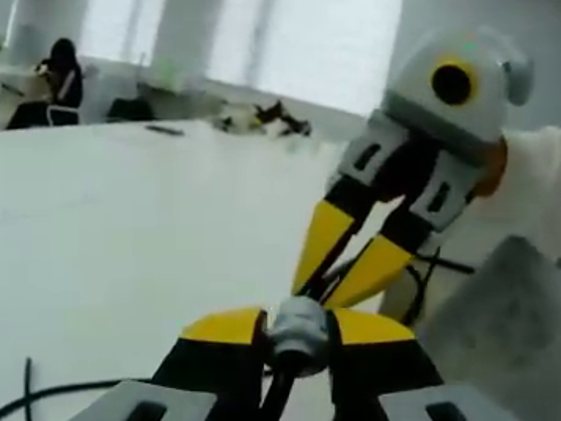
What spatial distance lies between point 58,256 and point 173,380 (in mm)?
467

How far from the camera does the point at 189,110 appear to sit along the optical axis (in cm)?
239.9

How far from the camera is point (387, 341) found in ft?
0.286

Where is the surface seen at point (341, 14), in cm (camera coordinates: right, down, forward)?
(46.5, -148.1, 219.5)

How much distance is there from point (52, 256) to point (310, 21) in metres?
2.506

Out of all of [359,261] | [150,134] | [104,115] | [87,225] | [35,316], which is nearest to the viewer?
[359,261]

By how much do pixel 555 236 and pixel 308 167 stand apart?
43.39 inches

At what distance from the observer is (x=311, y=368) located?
0.324 feet

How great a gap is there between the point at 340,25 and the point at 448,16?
0.848m

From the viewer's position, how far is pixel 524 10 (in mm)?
1637

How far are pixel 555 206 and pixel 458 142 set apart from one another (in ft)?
0.496

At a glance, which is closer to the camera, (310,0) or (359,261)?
(359,261)

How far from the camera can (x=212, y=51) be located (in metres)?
2.669

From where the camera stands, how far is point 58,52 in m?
1.963

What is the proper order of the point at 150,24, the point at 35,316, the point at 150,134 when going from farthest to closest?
the point at 150,24 → the point at 150,134 → the point at 35,316

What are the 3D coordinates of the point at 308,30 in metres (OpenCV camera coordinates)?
(0.216, -1.398, 2.325)

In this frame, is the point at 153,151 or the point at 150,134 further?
the point at 150,134

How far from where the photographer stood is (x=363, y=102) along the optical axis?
2.336 m

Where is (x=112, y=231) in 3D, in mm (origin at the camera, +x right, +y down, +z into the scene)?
(-294, 45, 533)

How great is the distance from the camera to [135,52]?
2.989 meters

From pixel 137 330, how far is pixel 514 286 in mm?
393

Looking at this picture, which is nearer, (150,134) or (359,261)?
(359,261)

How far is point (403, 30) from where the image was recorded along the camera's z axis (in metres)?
2.062
